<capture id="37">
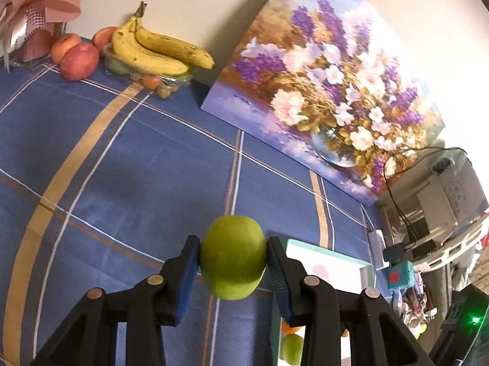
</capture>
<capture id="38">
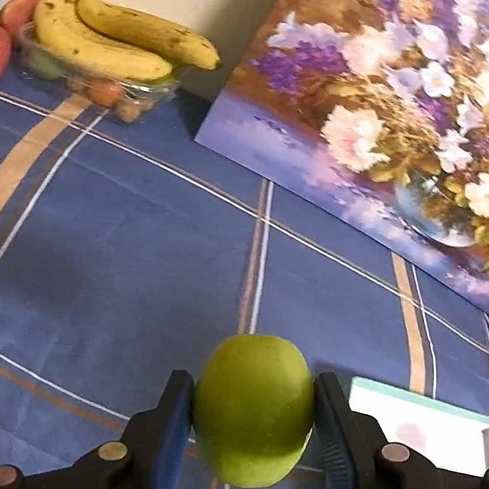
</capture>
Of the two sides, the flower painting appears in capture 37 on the right.
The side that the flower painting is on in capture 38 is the right.
